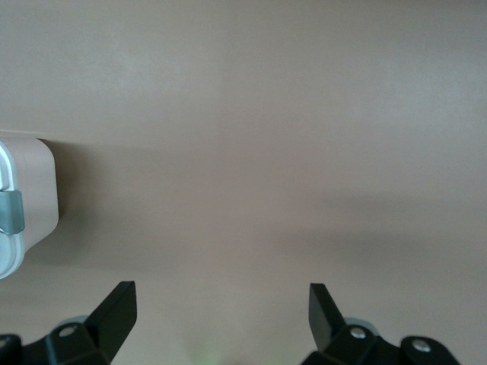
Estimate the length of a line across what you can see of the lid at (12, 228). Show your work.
Actual size ≈ 17.8 cm
Opposite edges: (12, 157), (12, 272)
Size in the image = 272 - 157 = 115 px
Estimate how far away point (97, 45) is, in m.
0.52
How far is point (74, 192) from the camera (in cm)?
57.6
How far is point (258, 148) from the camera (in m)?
0.55
